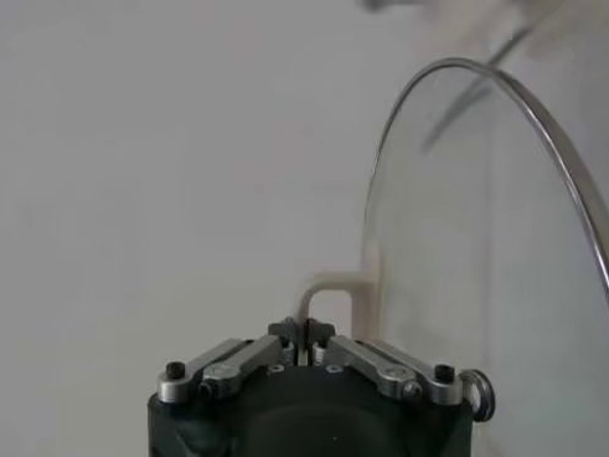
[request] Need to know the nearer one: the point at (246,153) or the point at (334,399).
[reply] the point at (334,399)
[request] What's the range from the camera to the point at (218,144)?
[reply] Its depth is about 52.4 cm.
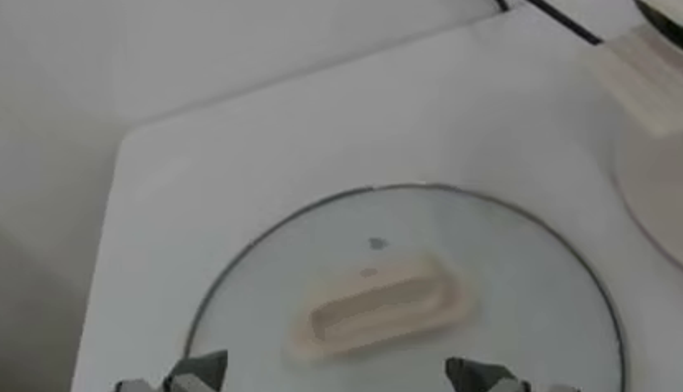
[request] Need to know the nearer one: the cream handle near (375,308) or the point at (314,140).
[reply] the cream handle near (375,308)
[request] What's the range from the camera to the point at (235,129)?
[reply] Its depth is about 55.6 cm.
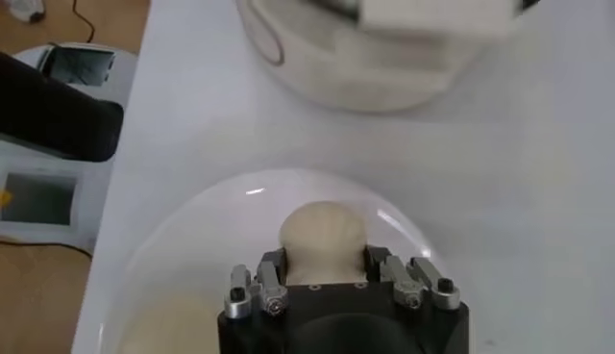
[request] Need to know the nearer one: the pale dome near (324,240) or the point at (179,274).
[reply] the pale dome near (324,240)
[request] What's the range from the camera to the point at (598,103)?
[reply] Its depth is about 36.4 cm.
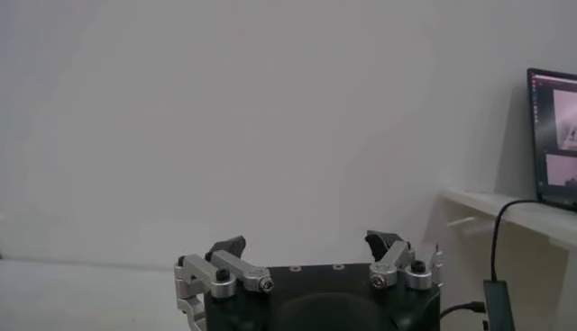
[request] What's the range from the camera to the laptop near (552,136)?
[reply] Its depth is about 53.4 cm.
